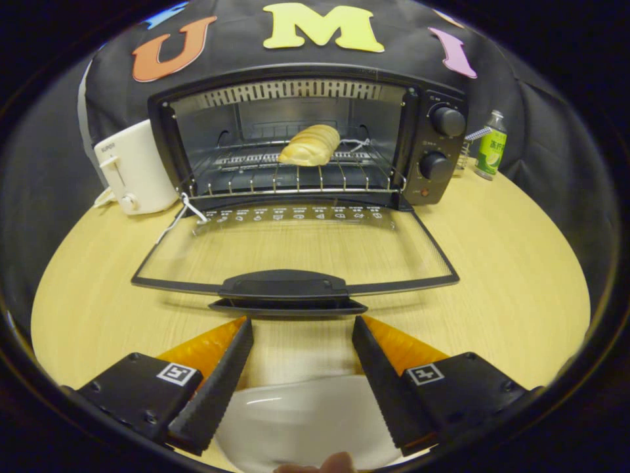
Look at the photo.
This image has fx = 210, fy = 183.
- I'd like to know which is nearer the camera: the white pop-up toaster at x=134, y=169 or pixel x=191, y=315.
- pixel x=191, y=315
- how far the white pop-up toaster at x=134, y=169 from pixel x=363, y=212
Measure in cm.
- approx. 31.3 centimetres
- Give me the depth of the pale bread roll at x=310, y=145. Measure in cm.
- approx. 19.9 centimetres
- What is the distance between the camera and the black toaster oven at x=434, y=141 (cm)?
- approx. 17.6 centimetres
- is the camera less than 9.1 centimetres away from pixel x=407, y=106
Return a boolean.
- false
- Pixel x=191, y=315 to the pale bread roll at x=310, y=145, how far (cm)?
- approx. 21.7 centimetres
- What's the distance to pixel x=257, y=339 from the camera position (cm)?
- approx. 13.5 centimetres
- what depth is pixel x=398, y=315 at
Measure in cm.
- approx. 14.9 centimetres
